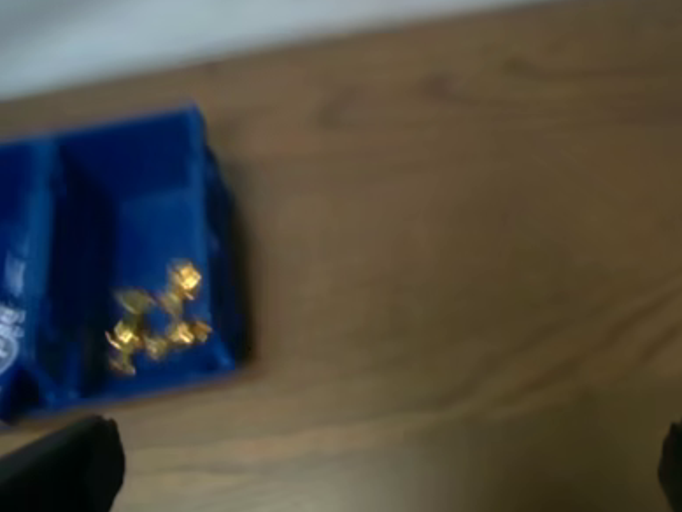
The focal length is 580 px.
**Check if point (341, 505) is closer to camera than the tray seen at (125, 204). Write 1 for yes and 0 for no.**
1

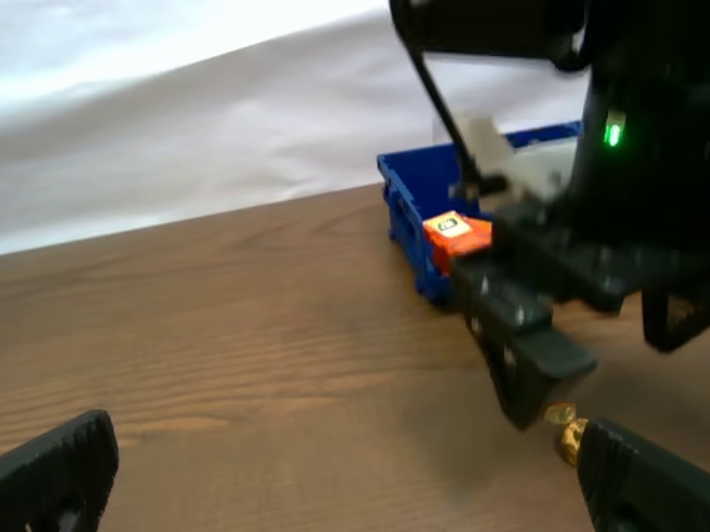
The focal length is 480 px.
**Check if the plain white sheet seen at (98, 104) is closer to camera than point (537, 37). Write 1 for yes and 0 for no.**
0

